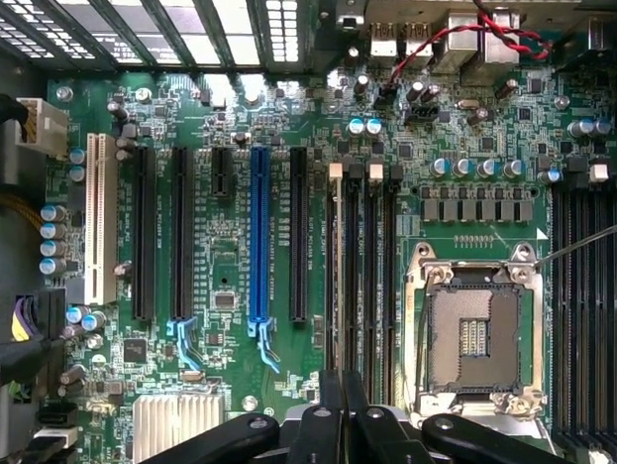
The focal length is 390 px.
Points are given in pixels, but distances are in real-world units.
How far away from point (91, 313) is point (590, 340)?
27.0cm

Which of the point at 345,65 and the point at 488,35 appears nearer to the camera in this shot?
the point at 488,35

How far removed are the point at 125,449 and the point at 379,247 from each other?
0.572 feet

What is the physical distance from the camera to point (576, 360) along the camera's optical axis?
207 millimetres

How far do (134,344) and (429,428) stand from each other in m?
0.167

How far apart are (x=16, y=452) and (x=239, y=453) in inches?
7.37

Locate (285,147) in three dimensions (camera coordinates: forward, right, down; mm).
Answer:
(212, -12, -46)

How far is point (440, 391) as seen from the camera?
207 millimetres

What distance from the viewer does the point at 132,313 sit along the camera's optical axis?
0.198 metres

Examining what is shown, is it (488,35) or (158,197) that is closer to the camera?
(488,35)

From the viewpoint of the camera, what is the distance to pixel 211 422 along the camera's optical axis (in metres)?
0.202

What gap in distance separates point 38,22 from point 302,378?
0.678 ft

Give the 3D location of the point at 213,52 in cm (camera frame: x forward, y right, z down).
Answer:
(19.3, -4.7, -8.9)

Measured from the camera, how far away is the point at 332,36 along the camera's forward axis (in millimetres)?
203

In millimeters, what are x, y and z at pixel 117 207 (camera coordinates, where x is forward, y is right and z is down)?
(206, -101, -13)

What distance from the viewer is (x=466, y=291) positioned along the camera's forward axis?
0.210m

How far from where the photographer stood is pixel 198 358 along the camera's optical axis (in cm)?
20.8

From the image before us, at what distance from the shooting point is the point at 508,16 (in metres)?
0.184

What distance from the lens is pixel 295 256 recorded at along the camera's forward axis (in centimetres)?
20.1

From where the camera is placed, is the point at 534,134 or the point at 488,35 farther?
the point at 534,134

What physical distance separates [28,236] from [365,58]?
20.2cm
